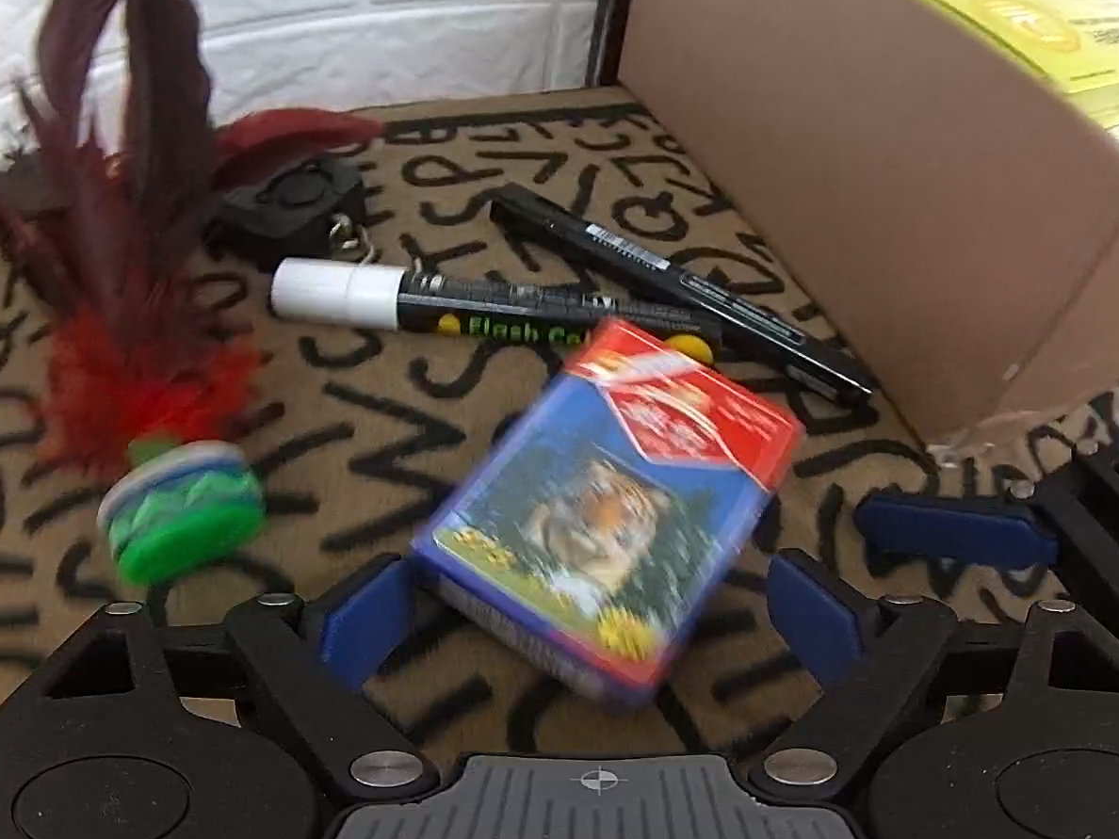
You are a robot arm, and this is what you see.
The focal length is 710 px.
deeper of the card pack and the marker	the marker
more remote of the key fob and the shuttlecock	the key fob
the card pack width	5.9 centimeters
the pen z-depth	22.4 centimeters
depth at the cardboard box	19.8 centimeters
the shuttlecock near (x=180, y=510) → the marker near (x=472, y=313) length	10.5 centimeters
